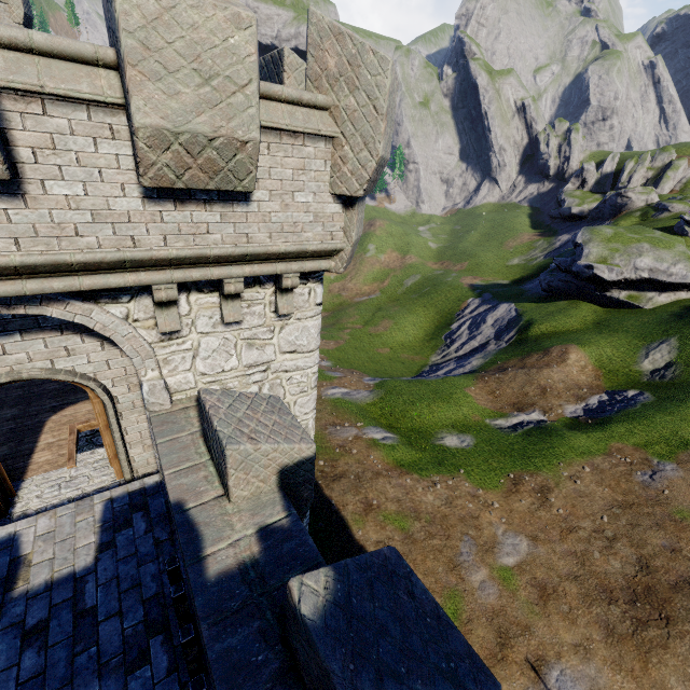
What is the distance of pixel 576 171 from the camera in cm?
6494

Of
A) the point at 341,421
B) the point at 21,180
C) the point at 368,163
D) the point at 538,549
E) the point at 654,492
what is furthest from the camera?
the point at 341,421

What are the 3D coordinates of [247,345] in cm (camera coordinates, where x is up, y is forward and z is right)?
(-1, 654, -185)

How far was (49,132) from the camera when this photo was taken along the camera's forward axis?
3609 mm

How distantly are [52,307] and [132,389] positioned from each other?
2.27 m

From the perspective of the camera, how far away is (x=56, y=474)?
712 centimetres

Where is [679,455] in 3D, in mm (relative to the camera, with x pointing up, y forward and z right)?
(-6296, 19656, 19073)

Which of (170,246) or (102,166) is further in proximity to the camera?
(170,246)

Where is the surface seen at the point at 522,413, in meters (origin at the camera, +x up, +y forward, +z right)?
(-5.25, 26.44, 13.59)

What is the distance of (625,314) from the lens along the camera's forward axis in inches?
1299

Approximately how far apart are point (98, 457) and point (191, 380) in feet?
11.6

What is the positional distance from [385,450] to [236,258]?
19476 millimetres

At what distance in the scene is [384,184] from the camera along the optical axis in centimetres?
7762

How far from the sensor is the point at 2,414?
8484 millimetres

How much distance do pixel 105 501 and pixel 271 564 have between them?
4.20 metres

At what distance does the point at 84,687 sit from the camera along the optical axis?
4.04m

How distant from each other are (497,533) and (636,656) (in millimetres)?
5948

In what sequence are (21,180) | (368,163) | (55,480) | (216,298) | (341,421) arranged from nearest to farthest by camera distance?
(21,180)
(368,163)
(216,298)
(55,480)
(341,421)

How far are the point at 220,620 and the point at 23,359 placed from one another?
4.90 m

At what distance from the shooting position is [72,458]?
7441 millimetres

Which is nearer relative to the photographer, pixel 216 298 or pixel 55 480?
pixel 216 298

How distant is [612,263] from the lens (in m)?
33.8

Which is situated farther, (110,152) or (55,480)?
(55,480)
